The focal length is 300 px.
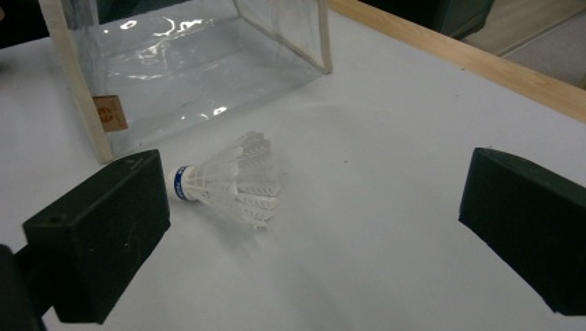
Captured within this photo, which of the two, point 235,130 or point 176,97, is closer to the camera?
point 235,130

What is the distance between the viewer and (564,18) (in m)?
2.004

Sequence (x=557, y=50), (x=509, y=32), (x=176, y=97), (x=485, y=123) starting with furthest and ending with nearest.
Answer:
(x=509, y=32)
(x=557, y=50)
(x=176, y=97)
(x=485, y=123)

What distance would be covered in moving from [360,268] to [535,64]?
6.755 feet

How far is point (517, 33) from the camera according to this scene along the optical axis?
189.2cm

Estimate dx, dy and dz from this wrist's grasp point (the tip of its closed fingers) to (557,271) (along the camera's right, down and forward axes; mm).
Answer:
(49, 15, -47)

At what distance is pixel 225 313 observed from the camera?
173mm

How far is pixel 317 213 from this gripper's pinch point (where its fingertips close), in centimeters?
10.8

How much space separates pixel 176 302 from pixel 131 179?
5.25 inches

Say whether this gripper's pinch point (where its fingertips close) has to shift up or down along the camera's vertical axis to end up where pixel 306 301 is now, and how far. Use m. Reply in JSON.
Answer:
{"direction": "down", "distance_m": 0.072}

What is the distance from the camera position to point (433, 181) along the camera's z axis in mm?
233

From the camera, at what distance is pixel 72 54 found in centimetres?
19.9

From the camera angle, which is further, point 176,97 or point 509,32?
point 509,32

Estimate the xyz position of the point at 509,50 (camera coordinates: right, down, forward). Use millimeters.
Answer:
(1286, -687, 1758)

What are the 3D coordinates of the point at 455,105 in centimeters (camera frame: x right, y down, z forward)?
(16.2, -6.0, 29.5)

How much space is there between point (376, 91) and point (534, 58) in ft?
6.436

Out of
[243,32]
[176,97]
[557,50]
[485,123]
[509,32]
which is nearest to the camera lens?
[485,123]

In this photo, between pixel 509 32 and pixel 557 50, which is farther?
pixel 509 32

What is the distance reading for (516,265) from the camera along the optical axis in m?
0.075

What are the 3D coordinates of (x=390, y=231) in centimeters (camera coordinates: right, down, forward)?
(6.8, 4.5, 20.6)

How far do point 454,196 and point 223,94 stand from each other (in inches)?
9.34

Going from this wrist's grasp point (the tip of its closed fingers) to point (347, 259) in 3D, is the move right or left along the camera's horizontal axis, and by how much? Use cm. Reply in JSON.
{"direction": "right", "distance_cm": 2.7}

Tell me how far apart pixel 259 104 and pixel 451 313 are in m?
0.236

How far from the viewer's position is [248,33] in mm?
412

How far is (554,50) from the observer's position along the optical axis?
5.709ft

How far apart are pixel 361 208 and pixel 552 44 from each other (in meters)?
2.310

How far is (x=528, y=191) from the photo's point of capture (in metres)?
0.070
